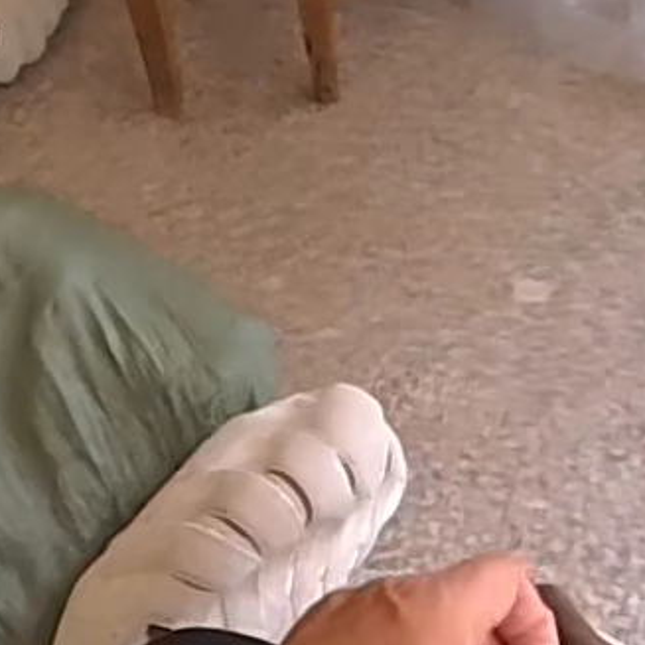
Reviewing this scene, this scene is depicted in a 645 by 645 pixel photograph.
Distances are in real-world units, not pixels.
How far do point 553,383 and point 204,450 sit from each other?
33.6 cm

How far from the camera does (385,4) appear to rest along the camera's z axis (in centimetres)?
137.3

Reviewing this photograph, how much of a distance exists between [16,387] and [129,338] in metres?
0.094

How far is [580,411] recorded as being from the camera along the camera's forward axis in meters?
0.982

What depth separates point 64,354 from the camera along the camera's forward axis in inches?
33.89

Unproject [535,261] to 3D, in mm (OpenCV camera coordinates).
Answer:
(208, -61, 1107)

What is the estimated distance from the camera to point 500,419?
996mm

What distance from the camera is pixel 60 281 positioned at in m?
0.863

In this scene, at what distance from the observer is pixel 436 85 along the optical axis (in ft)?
4.203

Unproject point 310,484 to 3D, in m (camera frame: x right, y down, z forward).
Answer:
(-0.009, 0.114, 0.789)

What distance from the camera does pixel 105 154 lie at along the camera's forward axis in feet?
4.125

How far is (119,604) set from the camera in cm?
74.1

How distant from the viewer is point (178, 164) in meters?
1.239

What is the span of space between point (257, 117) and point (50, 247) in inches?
18.22

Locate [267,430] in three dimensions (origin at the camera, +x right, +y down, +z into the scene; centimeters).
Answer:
(-4.3, 8.2, 84.0)

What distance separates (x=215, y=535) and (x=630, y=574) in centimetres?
35.6
